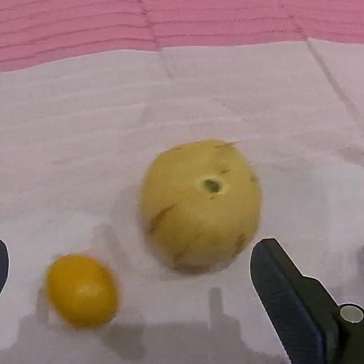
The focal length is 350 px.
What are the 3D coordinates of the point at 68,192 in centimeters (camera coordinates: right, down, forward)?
(-7.0, 0.7, 20.6)

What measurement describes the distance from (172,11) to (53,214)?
8.51 inches

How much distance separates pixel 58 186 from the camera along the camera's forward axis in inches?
8.16

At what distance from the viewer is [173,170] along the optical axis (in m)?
0.170

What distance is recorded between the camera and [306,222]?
0.708 ft

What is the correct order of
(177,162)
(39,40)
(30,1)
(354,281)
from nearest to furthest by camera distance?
(177,162) → (354,281) → (39,40) → (30,1)

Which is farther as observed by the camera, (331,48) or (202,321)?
(331,48)

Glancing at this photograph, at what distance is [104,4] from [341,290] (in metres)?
0.307

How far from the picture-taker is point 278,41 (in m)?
0.293

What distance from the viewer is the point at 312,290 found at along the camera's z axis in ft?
0.284

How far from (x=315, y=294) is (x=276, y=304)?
0.014 metres

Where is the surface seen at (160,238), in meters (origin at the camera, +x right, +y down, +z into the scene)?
(-0.010, 0.027, 0.166)

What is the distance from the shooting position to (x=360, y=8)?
1.129 ft

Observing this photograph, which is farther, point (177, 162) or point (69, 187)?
point (69, 187)

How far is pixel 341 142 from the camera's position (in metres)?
0.245

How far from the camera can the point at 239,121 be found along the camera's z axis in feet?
0.803

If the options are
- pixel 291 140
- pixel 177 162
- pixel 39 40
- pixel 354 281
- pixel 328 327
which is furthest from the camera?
pixel 39 40

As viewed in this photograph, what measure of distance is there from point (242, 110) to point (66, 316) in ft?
0.597

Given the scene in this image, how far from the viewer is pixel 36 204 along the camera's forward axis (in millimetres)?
200

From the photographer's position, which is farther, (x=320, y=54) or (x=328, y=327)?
(x=320, y=54)

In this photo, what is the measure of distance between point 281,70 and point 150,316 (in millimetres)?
214

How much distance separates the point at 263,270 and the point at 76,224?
0.127 metres

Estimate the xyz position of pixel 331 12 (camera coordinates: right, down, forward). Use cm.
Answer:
(17.5, -18.1, 33.0)
